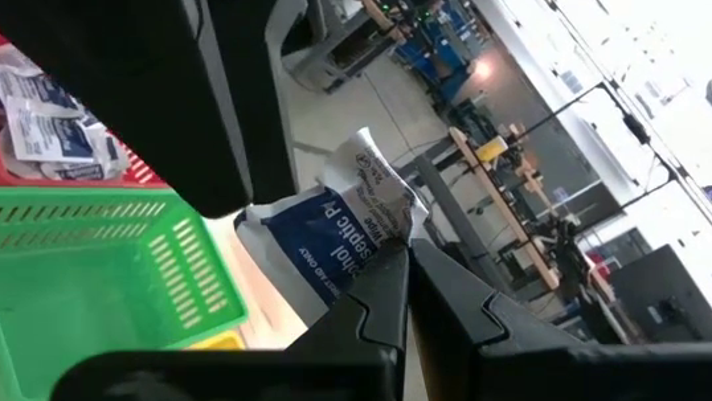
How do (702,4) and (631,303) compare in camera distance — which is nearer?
(631,303)

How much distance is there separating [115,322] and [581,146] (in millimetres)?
3975

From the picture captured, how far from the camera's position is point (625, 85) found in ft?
11.275

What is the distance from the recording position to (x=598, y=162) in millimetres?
3550

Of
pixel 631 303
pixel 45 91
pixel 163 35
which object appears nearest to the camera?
pixel 163 35

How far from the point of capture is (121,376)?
0.118 feet

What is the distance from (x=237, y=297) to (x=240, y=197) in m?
0.249

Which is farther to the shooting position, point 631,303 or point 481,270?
point 631,303

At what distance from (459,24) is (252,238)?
187.52 inches

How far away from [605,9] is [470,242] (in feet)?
8.110

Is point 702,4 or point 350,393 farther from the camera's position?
point 702,4

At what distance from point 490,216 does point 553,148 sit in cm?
86.1

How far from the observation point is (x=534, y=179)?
3745 mm

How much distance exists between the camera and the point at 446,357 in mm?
73

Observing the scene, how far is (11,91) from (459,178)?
3464mm

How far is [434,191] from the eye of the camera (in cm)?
299.1

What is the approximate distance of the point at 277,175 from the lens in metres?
0.129

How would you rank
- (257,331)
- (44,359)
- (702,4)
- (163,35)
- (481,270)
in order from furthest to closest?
(702,4)
(481,270)
(257,331)
(44,359)
(163,35)

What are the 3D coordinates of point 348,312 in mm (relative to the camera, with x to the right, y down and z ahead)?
(-1, 18, 68)

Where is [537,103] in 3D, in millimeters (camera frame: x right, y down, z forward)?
(1733, -919, 3980)

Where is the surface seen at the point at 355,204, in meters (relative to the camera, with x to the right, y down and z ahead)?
(0.000, 0.001, 0.098)

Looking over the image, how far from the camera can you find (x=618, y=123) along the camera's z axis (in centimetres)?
347.5

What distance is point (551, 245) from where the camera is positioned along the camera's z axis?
3220 millimetres
